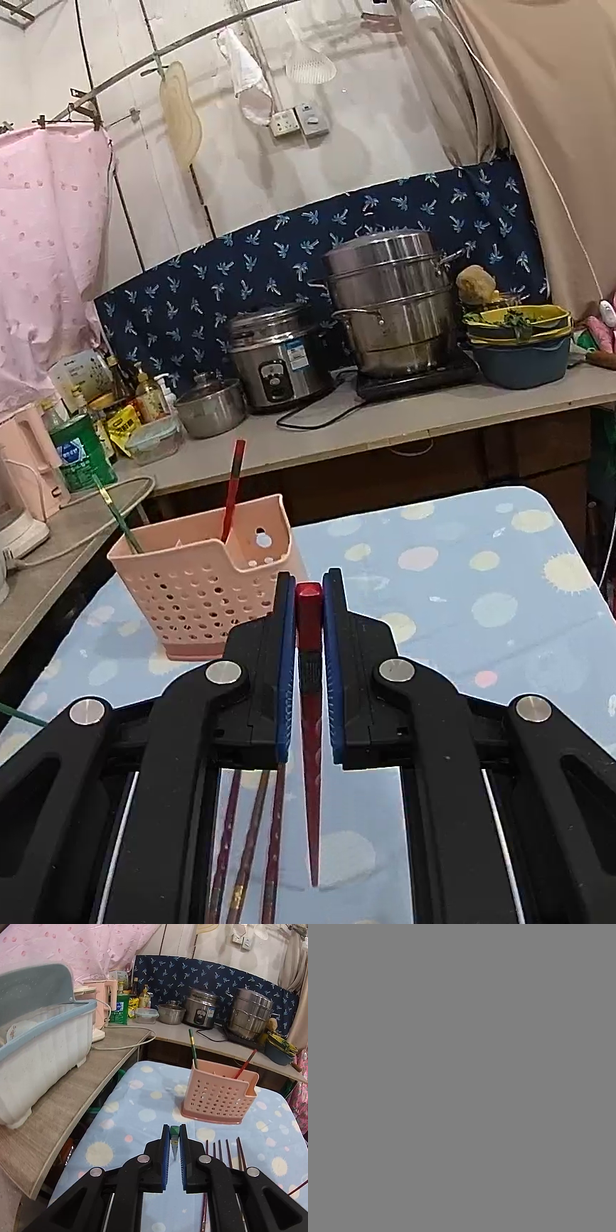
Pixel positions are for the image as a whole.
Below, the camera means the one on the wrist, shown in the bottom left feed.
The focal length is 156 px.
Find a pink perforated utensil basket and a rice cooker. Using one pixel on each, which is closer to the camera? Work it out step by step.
Pink perforated utensil basket: pixel (218, 1095), depth ≈ 36.3 cm
Rice cooker: pixel (200, 1008), depth ≈ 91.1 cm
Comparison: 36.3 < 91.1
Closer to the camera: pink perforated utensil basket
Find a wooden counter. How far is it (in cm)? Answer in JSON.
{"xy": [72, 1086], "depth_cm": 33.8}
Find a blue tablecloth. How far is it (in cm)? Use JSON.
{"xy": [143, 1116], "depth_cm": 39.1}
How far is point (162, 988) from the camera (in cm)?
110.8
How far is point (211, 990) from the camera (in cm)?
104.3
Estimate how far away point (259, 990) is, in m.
0.953
